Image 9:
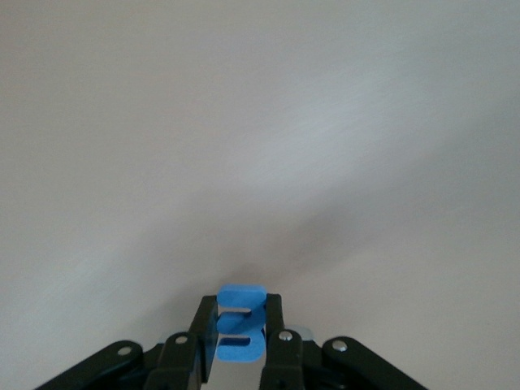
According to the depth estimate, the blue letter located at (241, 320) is 14.8 cm from the camera.
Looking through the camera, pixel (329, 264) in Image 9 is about 21.8 cm away.
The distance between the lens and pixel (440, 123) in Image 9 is 20.8 cm.
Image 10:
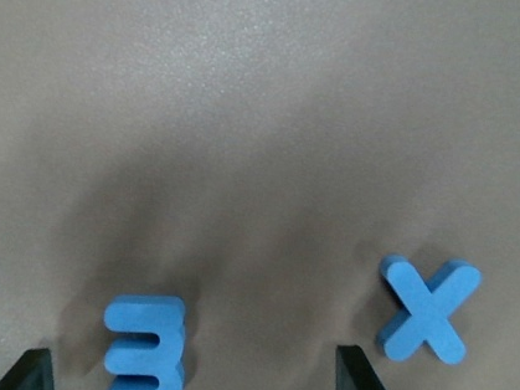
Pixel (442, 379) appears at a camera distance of 16.1 cm.
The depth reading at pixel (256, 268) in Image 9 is 21.7 cm.
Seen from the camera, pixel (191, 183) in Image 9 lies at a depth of 21.5 cm.
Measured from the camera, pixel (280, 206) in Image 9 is 21.7 cm away.
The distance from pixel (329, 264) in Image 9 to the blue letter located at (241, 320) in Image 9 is 9.0 cm.
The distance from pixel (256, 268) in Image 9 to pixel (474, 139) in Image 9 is 17.0 cm.
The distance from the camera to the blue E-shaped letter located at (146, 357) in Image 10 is 14.1 cm.
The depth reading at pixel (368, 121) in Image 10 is 14.5 cm.
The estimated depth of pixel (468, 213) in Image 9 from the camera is 21.0 cm.
